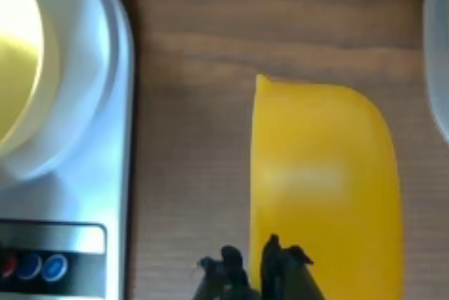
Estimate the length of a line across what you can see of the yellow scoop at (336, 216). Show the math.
Physical size ≈ 2.8 cm
Edges: (251, 216), (400, 216)
Size in the image = 400 - 251 = 149 px
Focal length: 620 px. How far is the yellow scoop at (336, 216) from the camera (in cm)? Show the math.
Distance from the camera = focal length * physical size / size in the image = 620 * 2.8 / 149 = 11.7 cm
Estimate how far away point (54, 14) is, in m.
0.33
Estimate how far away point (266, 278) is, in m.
0.08
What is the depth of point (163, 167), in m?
0.34
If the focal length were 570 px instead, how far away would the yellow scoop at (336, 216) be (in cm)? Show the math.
Distance from the camera = focal length * physical size / size in the image = 570 * 2.8 / 149 = 10.7 cm
